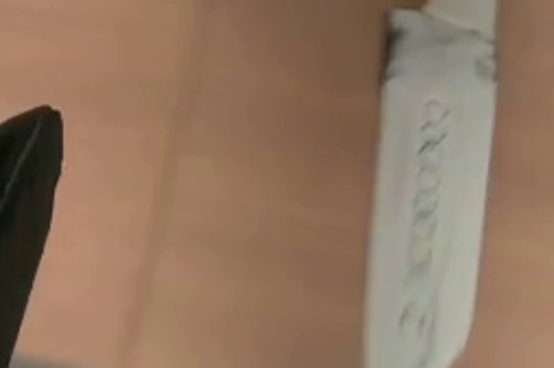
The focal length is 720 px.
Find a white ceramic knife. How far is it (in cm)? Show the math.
Location: (439, 81)
Endpoints: (384, 87), (493, 97)
Size in the image = sqrt((493 - 384)^2 + (97 - 87)^2) = 109 px
Real size ≈ 4.3 cm
Distance from the camera = focal length * real size / size in the image = 720 * 4.3 / 109 = 28.4 cm
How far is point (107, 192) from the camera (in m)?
0.299
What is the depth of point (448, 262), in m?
0.273
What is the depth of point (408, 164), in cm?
28.0
